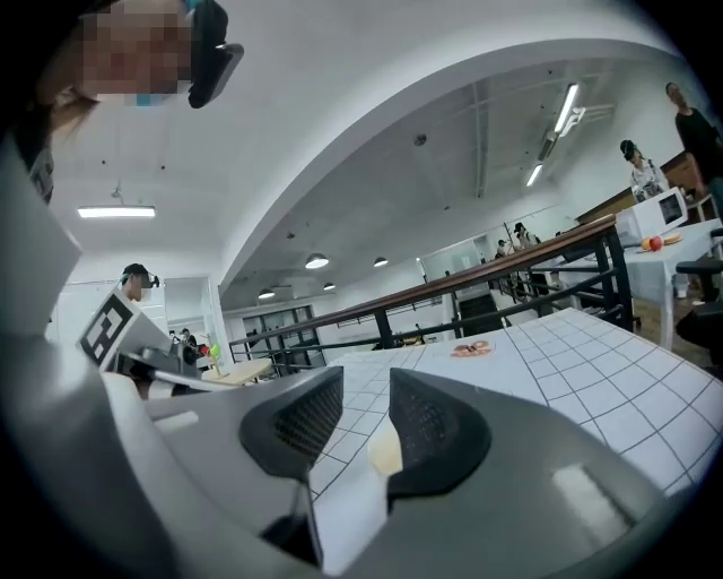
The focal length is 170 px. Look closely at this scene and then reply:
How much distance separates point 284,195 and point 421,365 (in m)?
1.488

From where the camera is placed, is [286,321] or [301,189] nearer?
[301,189]

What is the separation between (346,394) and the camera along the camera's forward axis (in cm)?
43.0

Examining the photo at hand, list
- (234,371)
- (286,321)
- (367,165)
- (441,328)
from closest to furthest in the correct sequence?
(441,328), (234,371), (367,165), (286,321)

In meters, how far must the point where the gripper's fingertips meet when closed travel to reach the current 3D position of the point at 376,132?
1.324

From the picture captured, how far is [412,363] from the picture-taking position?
1.655 ft

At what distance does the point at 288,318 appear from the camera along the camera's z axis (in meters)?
4.217

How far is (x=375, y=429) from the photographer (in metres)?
0.259

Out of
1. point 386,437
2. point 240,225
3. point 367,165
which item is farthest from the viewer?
point 367,165

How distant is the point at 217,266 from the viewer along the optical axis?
239.9 centimetres

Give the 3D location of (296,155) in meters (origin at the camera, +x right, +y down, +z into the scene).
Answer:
(-0.532, -1.024, 1.090)

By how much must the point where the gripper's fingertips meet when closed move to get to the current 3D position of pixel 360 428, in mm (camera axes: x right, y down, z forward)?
(0, 219, 165)

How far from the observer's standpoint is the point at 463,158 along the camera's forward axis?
91.17 inches

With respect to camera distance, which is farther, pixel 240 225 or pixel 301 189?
pixel 240 225

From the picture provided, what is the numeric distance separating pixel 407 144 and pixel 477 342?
256.4cm

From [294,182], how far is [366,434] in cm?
148.2

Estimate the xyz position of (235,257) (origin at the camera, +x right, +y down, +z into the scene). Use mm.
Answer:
(-1653, -373, 1867)

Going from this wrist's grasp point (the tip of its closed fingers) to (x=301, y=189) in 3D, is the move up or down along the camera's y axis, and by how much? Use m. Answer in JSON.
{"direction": "up", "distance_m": 0.835}

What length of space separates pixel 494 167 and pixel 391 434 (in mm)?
4319

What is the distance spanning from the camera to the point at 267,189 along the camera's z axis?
134.2 cm

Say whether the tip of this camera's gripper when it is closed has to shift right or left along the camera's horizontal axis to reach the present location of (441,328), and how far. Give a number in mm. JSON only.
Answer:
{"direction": "right", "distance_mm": 365}

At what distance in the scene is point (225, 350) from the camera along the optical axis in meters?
2.310

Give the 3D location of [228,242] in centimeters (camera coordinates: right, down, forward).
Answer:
(-193.0, -62.3, 201.1)

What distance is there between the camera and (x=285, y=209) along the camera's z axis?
1.389 metres

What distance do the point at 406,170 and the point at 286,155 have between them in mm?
1963

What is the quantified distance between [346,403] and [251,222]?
6.227 feet

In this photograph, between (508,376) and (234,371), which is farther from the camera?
(234,371)
